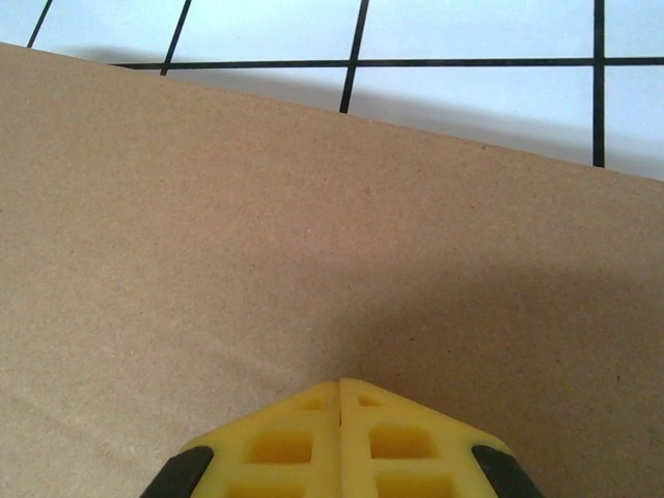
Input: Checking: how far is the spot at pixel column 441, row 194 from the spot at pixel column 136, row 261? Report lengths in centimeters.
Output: around 10.1 cm
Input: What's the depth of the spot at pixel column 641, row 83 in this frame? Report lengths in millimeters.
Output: around 154 mm
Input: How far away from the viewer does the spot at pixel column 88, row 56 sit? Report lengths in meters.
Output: around 0.227 m
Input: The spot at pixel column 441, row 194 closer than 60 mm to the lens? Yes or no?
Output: no
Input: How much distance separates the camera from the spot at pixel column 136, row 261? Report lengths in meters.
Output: around 0.135 m
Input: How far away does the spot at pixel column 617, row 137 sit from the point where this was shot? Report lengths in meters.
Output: around 0.150 m
